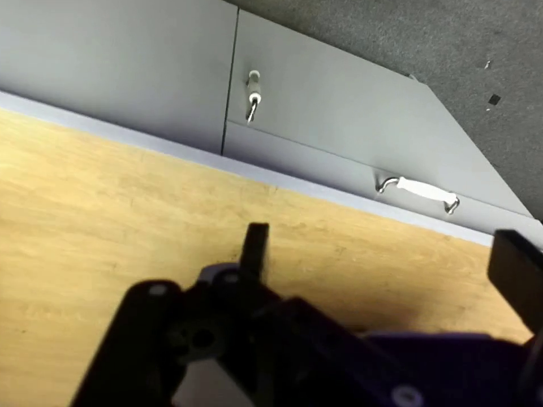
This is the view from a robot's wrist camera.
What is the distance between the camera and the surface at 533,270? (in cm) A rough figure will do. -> 13
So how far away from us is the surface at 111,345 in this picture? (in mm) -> 89
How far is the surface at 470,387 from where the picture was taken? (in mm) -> 78
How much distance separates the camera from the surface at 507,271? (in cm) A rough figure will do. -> 14
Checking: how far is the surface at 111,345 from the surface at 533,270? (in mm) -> 123
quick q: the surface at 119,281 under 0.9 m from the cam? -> yes
